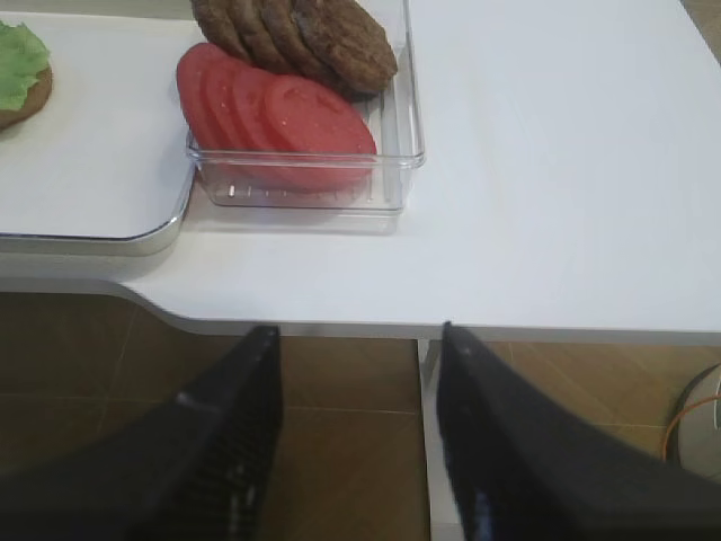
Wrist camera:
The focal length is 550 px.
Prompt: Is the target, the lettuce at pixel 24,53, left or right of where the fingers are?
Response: Left.

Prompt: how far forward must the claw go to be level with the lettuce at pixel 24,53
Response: 308 millimetres.

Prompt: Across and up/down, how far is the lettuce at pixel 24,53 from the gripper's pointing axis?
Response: 232 millimetres left, 62 millimetres up.

